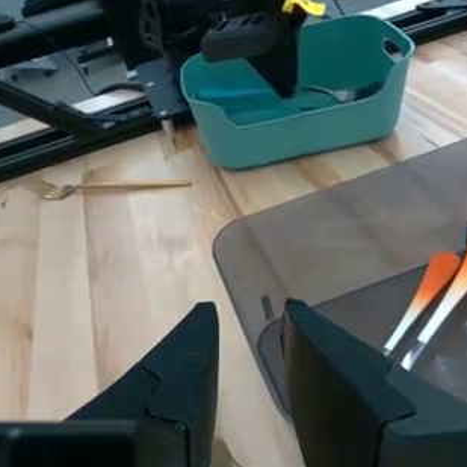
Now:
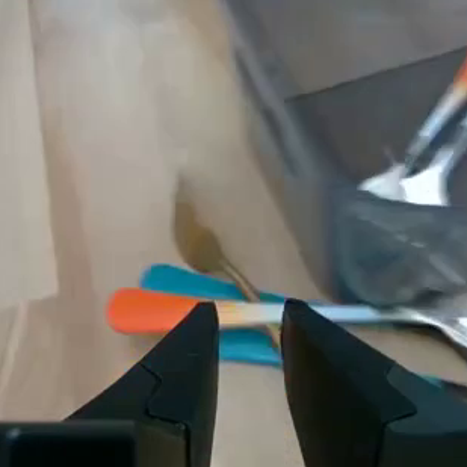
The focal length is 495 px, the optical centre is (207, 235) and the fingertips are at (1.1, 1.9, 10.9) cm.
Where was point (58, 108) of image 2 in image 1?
[106, 326]
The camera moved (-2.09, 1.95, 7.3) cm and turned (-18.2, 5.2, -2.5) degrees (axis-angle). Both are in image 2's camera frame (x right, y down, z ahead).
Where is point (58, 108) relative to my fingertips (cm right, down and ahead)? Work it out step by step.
In image 1: (106, 326)
Lens distortion: small
With the camera's turn undone = (106, 326) rotated by (18.2, -5.2, 2.5) degrees = (58, 162)
Parallax in y = 162 - 108 = 54 px
Pixels from centre = 162 - 235 = -73 px
Depth = (focal length · move down - pixels from centre · move ahead) / parallax = (495 · 1.95 - (-73) · 7.3) / 54 = (965.25 - (-532.9)) / 54 = 1498.15 / 54 = 27.7 cm
Right of the camera = (x - centre x) · depth / focal length = (58 - 207) · 27.7 / 495 = -8.3 cm
Down from the camera = (y - centre y) · depth / focal length = (108 - 235) · 27.7 / 495 = -7.1 cm
From the fingertips = (right, down, depth) - fingertips = (-8.3, -7.1, 27.7) - (1.1, 1.9, 10.9) = (-9.4, -9.0, 16.8) cm
Between the fingers? no
